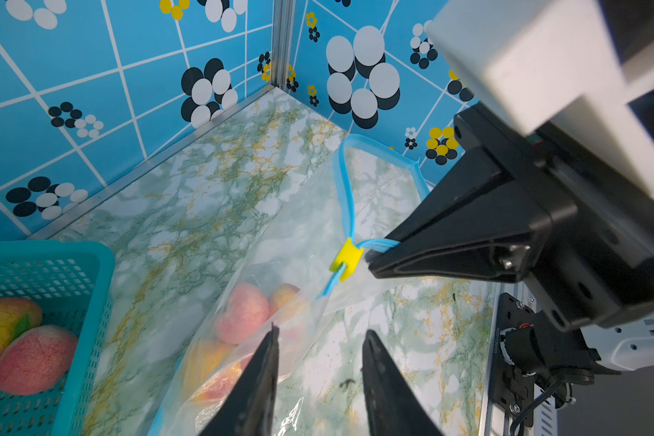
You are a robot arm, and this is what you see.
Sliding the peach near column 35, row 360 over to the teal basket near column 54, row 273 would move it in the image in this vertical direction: up.
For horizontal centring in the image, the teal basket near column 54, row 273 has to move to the right.
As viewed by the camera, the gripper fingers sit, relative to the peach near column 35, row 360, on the right.
